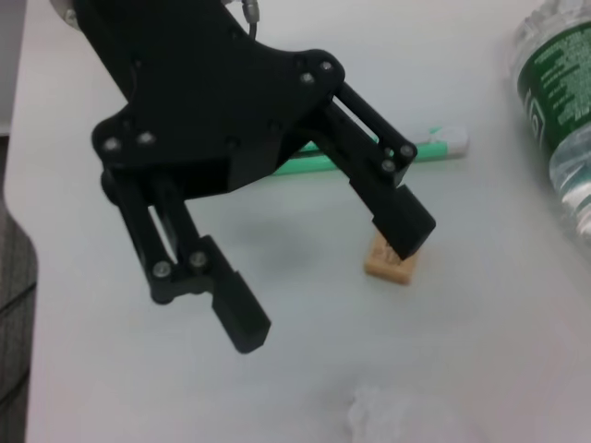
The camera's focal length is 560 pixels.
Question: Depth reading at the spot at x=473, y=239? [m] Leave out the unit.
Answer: 0.276

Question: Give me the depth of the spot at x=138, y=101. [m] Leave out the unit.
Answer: 0.168

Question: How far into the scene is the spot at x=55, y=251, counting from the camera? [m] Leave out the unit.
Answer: 0.299

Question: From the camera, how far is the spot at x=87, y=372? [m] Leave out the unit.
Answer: 0.259

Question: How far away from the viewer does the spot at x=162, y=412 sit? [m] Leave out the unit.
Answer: 0.245

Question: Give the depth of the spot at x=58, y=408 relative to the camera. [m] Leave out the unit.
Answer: 0.251

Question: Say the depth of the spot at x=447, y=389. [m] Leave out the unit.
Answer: 0.238

